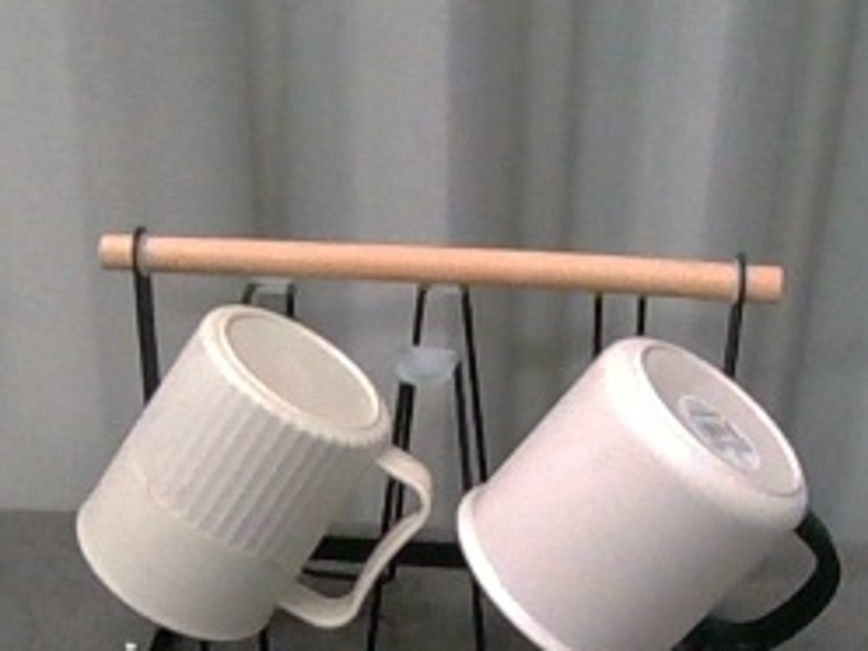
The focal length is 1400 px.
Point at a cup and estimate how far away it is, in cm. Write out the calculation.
Pixel: (204, 519)
Edges: (175, 628), (352, 363)
Apparent size = sqrt((352 - 175)^2 + (628 - 363)^2) = 319 px
Physical size ≈ 11.5 cm
Distance = focal length * physical size / apparent size = 1400 * 11.5 / 319 = 50.5 cm
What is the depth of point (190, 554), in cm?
48.3
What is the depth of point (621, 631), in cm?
46.7
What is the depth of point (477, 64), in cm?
58.8
